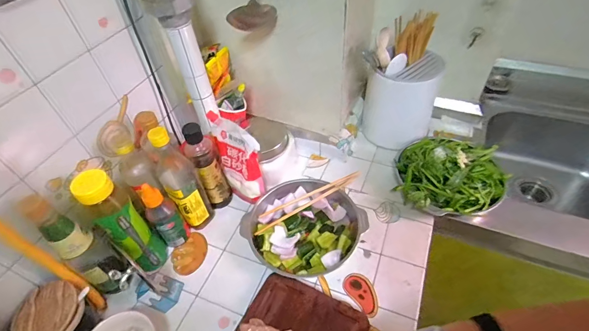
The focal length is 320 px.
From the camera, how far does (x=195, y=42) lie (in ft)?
2.002

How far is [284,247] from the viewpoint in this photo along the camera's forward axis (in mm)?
631

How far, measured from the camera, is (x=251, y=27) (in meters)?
0.615

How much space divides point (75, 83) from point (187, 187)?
244 mm

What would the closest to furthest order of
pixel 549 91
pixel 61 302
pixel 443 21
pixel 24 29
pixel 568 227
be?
pixel 24 29
pixel 61 302
pixel 568 227
pixel 443 21
pixel 549 91

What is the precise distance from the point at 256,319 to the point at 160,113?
0.457 m

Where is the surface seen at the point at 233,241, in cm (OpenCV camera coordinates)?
(-12.7, 15.8, 67.1)

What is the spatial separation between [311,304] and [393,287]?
15.4 centimetres

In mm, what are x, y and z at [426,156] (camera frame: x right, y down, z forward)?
(279, -19, 681)

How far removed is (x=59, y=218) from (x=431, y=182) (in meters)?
0.662

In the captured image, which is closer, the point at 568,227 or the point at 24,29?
the point at 24,29

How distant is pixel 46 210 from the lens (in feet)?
1.514

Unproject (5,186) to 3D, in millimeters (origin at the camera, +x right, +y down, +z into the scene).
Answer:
(-412, 30, 460)

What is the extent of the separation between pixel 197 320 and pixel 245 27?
0.545 metres

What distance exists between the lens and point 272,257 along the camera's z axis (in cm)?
62.5

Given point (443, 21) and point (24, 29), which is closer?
point (24, 29)

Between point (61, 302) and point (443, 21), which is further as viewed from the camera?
point (443, 21)

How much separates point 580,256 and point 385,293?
1.255ft

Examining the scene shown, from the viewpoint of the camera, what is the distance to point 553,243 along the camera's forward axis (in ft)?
2.054

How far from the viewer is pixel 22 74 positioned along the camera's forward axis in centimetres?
44.2

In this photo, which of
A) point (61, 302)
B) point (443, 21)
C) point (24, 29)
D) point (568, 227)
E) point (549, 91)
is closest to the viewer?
point (24, 29)

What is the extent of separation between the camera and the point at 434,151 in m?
0.678

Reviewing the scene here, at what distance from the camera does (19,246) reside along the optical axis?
0.450 meters
